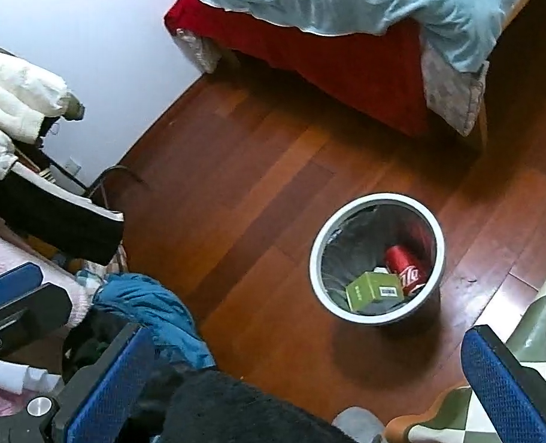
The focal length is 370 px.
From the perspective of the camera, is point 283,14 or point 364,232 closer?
point 364,232

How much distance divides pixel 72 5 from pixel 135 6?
0.308 m

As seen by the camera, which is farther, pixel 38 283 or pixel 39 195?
pixel 39 195

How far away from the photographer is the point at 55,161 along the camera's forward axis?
61.52 inches

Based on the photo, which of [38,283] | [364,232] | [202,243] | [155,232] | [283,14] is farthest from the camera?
[155,232]

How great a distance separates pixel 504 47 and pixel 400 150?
60.4 centimetres

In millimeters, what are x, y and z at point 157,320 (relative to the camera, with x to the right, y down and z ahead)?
(-301, 255, 903)

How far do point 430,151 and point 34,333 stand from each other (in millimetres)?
1035

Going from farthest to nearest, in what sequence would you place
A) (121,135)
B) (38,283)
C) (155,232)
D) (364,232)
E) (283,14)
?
1. (121,135)
2. (155,232)
3. (283,14)
4. (364,232)
5. (38,283)

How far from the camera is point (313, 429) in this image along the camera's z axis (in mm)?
458

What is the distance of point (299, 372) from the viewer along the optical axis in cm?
83.5

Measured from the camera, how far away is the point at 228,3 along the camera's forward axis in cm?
115.7

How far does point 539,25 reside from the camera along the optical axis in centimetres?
98.4

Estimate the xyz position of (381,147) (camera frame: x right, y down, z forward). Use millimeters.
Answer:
(323, -223, 1066)

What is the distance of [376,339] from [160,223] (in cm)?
95.2

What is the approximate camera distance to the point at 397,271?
0.703 metres

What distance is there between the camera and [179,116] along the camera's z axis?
1784 millimetres

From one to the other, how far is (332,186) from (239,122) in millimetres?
597

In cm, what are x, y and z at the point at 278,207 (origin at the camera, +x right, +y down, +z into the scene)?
(1.7, -4.4, 114.6)

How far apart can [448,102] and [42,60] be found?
1.610 m

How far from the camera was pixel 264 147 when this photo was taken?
1.325 metres

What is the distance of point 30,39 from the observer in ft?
4.020

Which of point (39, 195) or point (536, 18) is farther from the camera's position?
point (536, 18)
